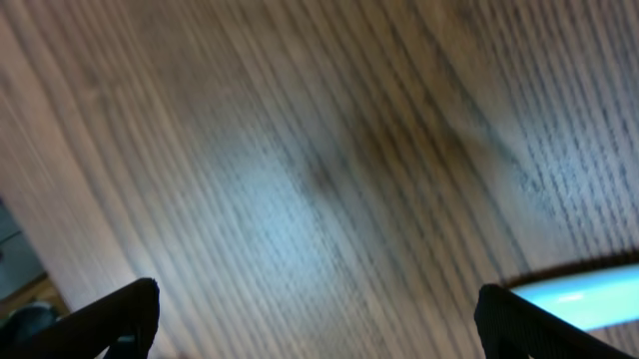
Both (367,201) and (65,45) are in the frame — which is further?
(65,45)

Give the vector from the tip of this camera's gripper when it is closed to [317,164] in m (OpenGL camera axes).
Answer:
(-0.001, 0.041, -0.040)

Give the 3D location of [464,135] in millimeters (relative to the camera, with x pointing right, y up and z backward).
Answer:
(52, 17, -117)

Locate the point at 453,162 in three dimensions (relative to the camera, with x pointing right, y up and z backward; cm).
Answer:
(4.9, 0.7, -12.0)

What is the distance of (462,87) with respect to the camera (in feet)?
0.371

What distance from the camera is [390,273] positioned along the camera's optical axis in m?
0.138

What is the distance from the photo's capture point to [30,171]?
0.598 feet

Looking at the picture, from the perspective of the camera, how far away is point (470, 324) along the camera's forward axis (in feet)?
0.438

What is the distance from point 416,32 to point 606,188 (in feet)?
0.274

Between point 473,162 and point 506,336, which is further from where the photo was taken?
point 473,162

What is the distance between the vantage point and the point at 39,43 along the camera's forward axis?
6.28 inches

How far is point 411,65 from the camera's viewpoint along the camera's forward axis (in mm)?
116

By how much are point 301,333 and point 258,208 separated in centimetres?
6.6

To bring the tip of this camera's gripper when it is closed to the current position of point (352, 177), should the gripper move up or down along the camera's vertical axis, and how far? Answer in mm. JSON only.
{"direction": "up", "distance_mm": 35}

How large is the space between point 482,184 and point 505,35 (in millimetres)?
51

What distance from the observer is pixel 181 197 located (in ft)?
0.520

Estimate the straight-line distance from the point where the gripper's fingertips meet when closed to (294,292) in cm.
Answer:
6.3

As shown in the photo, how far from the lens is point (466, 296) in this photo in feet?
0.430

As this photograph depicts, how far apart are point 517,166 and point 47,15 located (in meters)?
0.218

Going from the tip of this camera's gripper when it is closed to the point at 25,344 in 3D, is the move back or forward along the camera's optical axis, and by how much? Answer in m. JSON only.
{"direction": "back", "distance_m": 0.036}

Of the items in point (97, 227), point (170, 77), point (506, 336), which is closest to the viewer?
point (506, 336)

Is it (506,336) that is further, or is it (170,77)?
(170,77)

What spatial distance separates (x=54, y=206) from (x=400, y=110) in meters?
0.198

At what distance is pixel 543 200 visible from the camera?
0.114 m

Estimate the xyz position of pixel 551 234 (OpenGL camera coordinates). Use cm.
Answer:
(8.4, -2.0, -11.6)

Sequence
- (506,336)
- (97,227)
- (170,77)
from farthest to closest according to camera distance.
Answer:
(97,227) → (170,77) → (506,336)

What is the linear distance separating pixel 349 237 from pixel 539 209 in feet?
0.235
